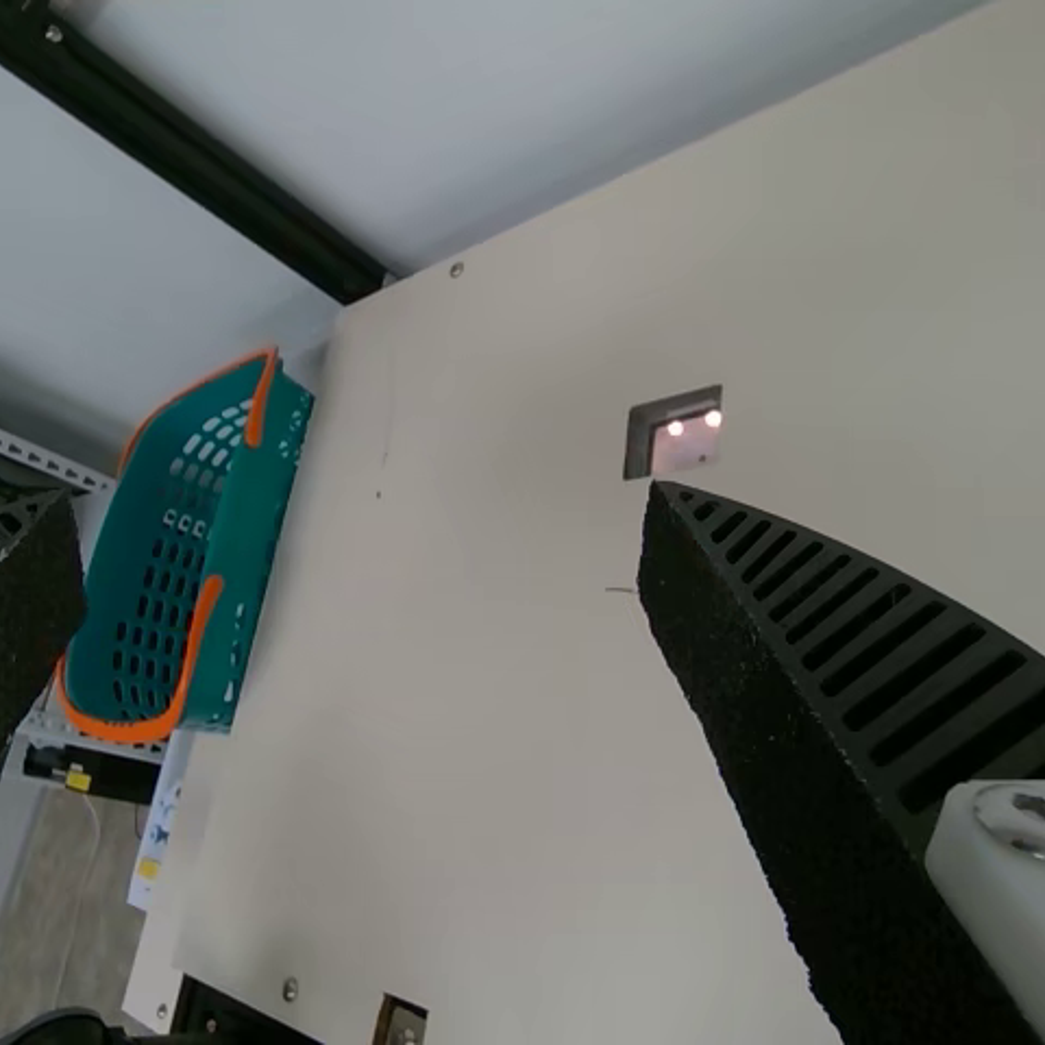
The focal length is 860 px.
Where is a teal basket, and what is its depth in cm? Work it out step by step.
Location: (155, 662)
Edge pixels: (133, 743), (226, 370)
Size in pixels = √((226 − 133)² + (743 − 370)²) = 384 px
Actual size ≈ 38.5 cm
Depth = focal length × actual size / size in pixels = 860 × 38.5 / 384 = 86.2 cm
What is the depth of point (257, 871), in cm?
62.7
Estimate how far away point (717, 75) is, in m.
0.580
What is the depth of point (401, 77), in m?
0.634
